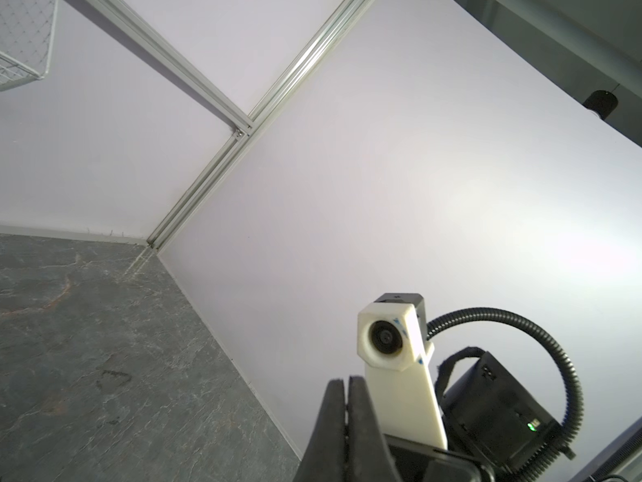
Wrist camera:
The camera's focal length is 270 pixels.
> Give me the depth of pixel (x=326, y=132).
69.3 centimetres
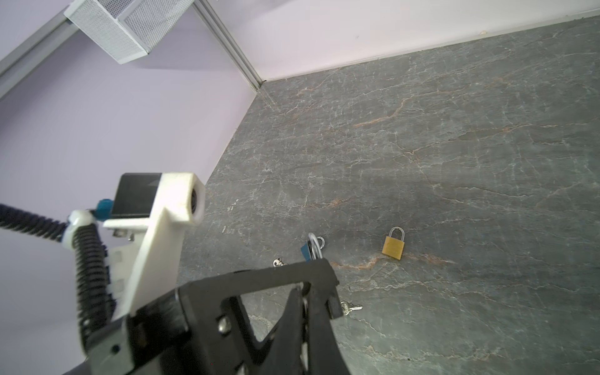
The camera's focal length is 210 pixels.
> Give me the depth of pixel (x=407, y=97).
41.6 centimetres
